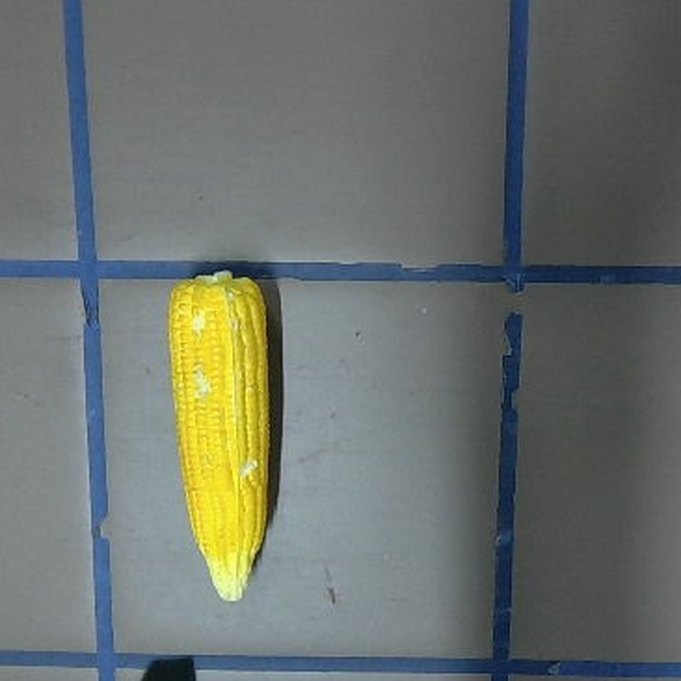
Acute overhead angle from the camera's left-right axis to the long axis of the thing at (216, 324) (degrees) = 87
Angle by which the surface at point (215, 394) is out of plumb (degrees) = 87
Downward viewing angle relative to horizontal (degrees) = 78
